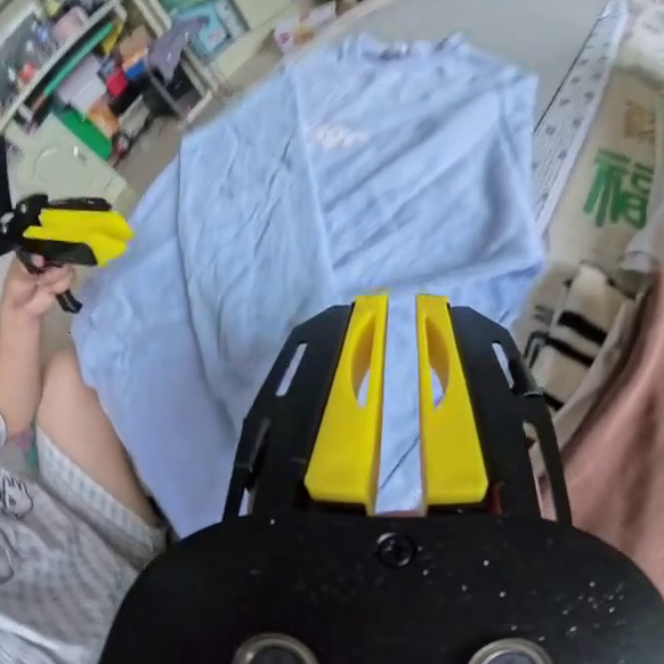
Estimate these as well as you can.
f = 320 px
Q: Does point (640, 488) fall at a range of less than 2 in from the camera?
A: No
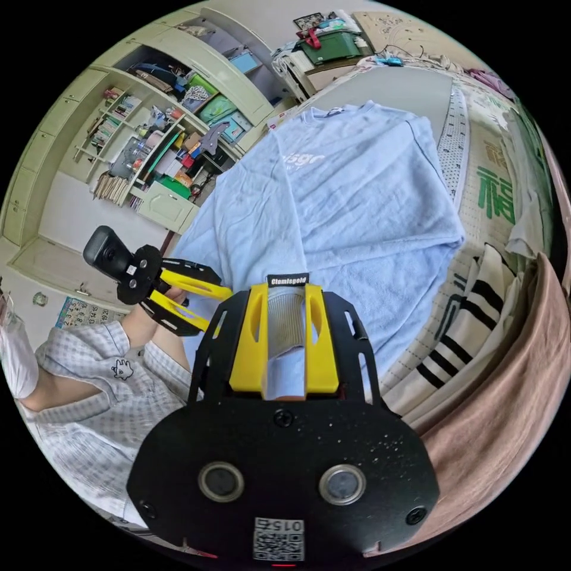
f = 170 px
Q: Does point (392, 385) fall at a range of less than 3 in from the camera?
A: No
